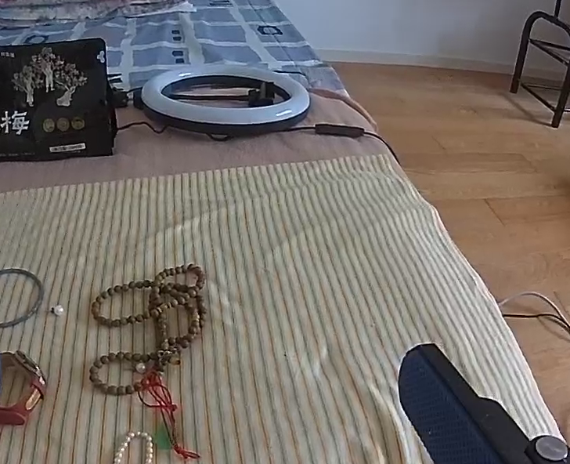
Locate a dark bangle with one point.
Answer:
(6,297)

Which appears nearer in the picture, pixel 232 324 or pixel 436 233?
pixel 232 324

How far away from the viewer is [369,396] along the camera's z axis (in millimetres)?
347

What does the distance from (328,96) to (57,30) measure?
30.34 inches

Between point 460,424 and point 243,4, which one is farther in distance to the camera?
point 243,4

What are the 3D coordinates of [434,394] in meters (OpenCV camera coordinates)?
(0.032, 0.034, 0.095)

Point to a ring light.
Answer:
(222, 97)

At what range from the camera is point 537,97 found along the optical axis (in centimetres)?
173.9

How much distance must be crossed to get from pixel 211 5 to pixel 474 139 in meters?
0.939

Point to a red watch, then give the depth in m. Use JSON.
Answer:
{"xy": [19, 388], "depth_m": 0.311}

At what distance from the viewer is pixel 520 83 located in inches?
75.59

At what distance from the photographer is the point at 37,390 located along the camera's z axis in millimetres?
311

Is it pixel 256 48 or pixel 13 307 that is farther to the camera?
pixel 256 48

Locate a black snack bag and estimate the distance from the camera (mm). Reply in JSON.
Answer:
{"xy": [27, 110], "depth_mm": 528}

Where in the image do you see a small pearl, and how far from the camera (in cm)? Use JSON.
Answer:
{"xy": [57, 309], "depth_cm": 37.2}

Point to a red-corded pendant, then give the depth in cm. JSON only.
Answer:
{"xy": [167, 420], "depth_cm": 31.8}

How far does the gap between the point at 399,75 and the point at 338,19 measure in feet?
1.100

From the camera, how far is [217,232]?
0.479 m

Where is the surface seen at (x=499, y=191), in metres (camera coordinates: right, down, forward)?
(0.608, -0.102, 1.256)

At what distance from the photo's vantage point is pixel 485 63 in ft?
6.719

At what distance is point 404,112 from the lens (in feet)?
5.223

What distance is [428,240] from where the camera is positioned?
50.9cm

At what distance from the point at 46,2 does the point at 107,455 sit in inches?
48.20
